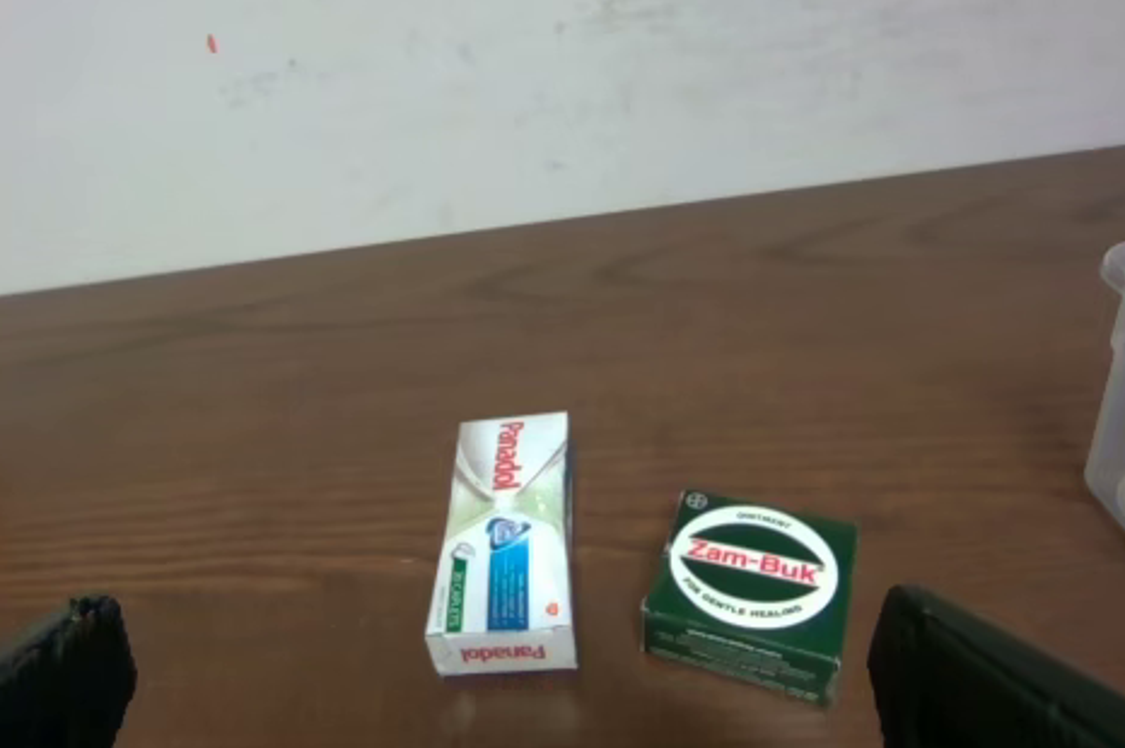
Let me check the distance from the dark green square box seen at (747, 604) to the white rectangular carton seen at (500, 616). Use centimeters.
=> It's about 8.2 cm.
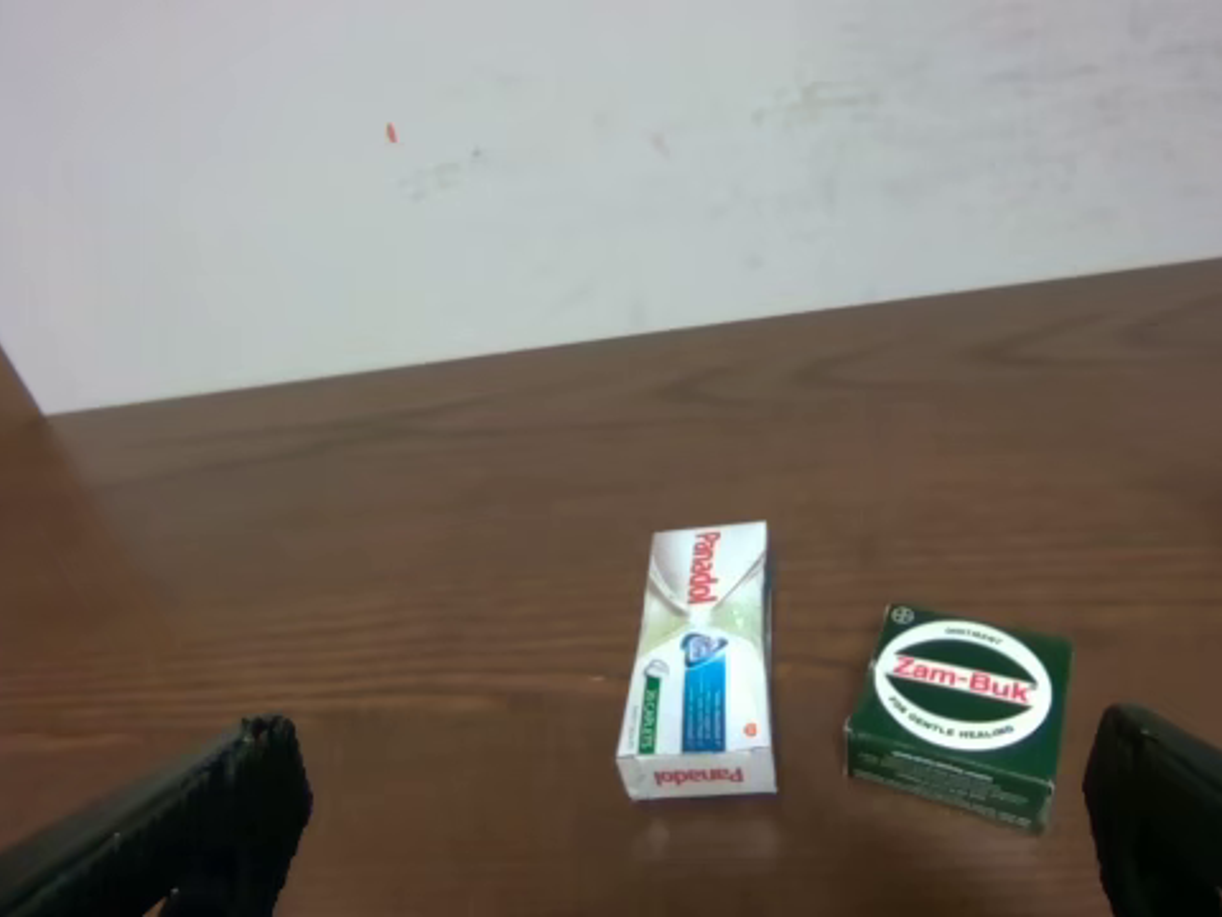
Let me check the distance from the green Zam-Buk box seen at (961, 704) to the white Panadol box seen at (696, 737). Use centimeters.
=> It's about 8.6 cm.
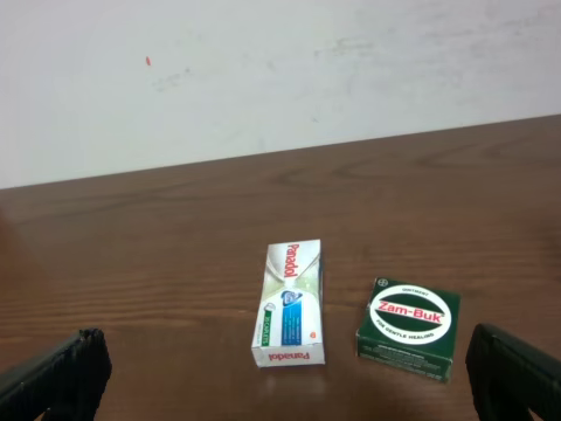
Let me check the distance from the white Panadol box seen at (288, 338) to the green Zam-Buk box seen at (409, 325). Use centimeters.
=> It's about 8.5 cm.
